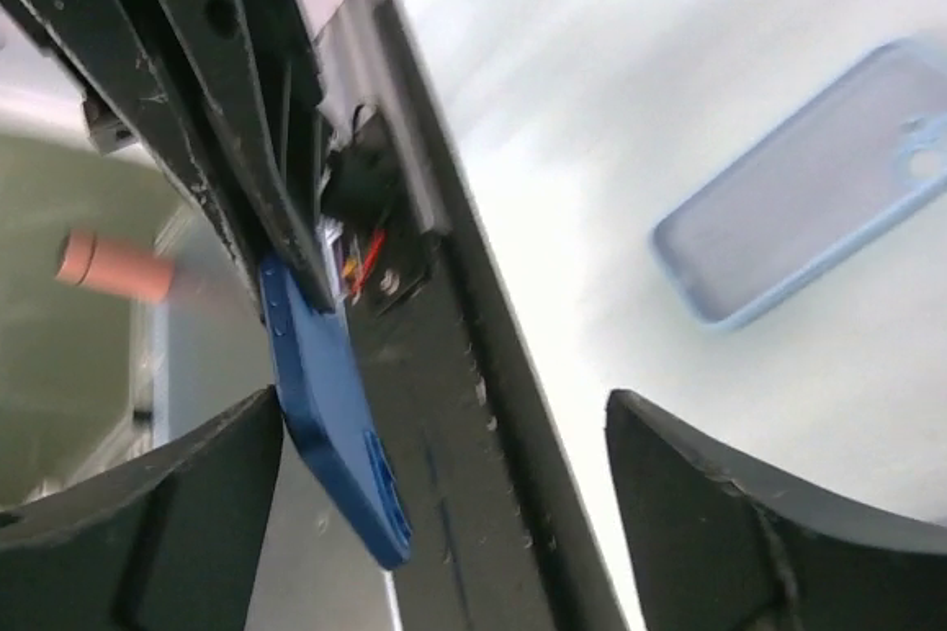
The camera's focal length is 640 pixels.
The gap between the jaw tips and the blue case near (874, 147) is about 26.7 centimetres.
